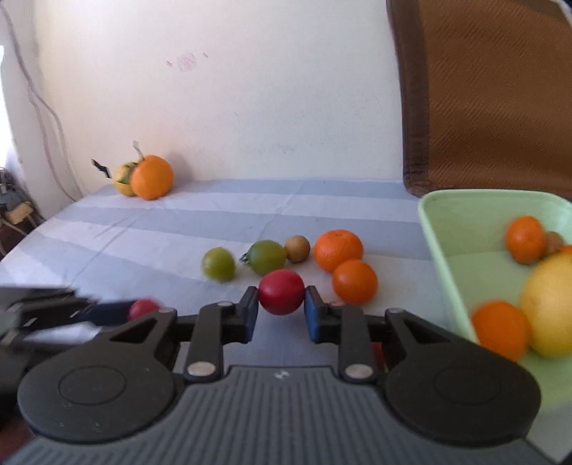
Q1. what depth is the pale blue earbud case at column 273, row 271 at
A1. Not in view.

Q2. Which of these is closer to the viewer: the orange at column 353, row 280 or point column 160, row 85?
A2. The orange at column 353, row 280.

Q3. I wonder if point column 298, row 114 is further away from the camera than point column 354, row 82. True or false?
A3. True.

